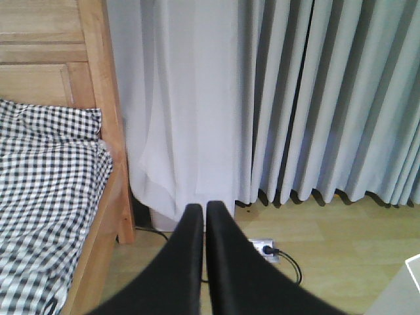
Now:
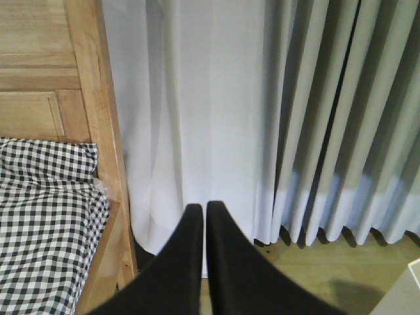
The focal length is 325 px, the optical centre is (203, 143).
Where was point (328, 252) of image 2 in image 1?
[301, 210]
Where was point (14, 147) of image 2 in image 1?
[32, 111]
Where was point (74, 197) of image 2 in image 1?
[85, 148]
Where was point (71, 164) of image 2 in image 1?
[79, 125]
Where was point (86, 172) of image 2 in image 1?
[92, 132]
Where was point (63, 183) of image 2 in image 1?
[74, 140]
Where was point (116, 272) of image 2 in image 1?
[118, 217]
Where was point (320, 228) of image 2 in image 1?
[293, 190]
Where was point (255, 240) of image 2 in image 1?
[237, 201]
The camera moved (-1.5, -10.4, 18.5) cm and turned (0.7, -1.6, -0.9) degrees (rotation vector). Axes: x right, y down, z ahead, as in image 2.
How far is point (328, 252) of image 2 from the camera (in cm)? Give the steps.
In image 1: (301, 210)
Lens distortion: small
Corrected for the turn = (301, 210) rotated by (-0.7, 1.6, 0.9) degrees = (310, 216)
Shift in y = 216 − 252 = -36 px
Pixels from centre = 216 − 143 = 73 px
Depth = (focal length × move down − pixels from centre × move ahead) ÷ shift = (325 × (-10.4) − 73 × 18.5) ÷ (-36) = (-3380 − 1350.5) ÷ (-36) = -4730.5 ÷ (-36) = 131.4 cm
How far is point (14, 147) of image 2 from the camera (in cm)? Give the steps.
In image 1: (32, 111)
Lens distortion: small
Corrected for the turn = (32, 111) rotated by (-0.7, 1.6, 0.9) degrees = (44, 113)
Shift in y = 113 − 147 = -34 px
Pixels from centre = 113 − 143 = -30 px
Depth = (focal length × move down − pixels from centre × move ahead) ÷ shift = (325 × (-10.4) − (-30) × 18.5) ÷ (-34) = (-3380 − (-555)) ÷ (-34) = -2825 ÷ (-34) = 83.1 cm
